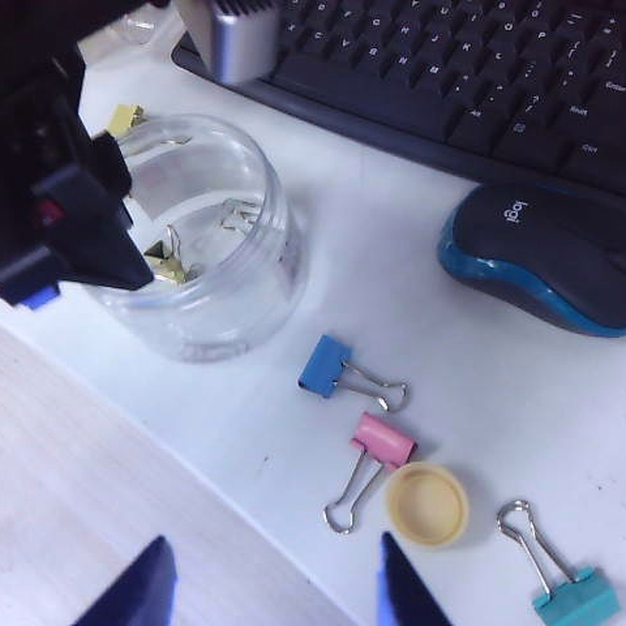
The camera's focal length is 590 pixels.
**Question:** Find a mouse and give the pixel. If something is missing from the image, reply 'not visible'.
**Answer:** x=552, y=256

